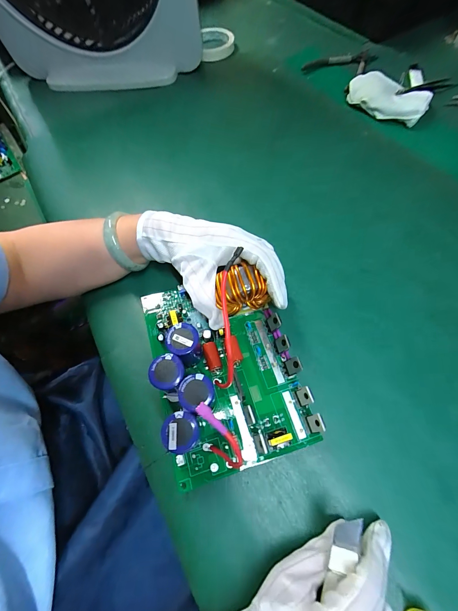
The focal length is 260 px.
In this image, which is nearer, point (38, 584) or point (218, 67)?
point (38, 584)

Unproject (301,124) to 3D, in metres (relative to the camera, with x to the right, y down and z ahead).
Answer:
(0.118, -0.295, 0.430)

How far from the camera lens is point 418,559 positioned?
8.51 inches

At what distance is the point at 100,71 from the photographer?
0.497m

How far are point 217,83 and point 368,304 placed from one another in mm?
533

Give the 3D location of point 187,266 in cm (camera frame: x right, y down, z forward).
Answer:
(-4.2, -3.9, 26.8)

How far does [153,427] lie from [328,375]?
0.185m

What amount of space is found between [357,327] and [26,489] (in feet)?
1.169

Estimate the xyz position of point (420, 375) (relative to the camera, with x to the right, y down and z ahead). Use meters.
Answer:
(0.192, 0.070, 0.265)

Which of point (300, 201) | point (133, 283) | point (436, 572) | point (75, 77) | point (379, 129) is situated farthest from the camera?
point (75, 77)

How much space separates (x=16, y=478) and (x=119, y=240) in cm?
23.6

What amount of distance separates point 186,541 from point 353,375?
0.707ft

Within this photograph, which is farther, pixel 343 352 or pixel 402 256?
pixel 402 256

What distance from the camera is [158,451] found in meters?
0.254

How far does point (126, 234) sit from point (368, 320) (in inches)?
11.30

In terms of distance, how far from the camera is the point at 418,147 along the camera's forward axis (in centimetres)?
41.9

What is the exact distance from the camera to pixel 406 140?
0.423 m

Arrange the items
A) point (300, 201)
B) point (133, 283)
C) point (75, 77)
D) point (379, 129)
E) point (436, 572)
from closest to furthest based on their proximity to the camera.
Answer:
point (436, 572) → point (133, 283) → point (300, 201) → point (379, 129) → point (75, 77)

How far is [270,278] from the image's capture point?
0.247 metres

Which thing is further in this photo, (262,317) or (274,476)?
(262,317)

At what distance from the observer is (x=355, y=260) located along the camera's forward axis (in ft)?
1.117

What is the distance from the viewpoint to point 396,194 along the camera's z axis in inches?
15.15

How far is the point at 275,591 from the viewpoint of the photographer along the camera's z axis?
0.182 m
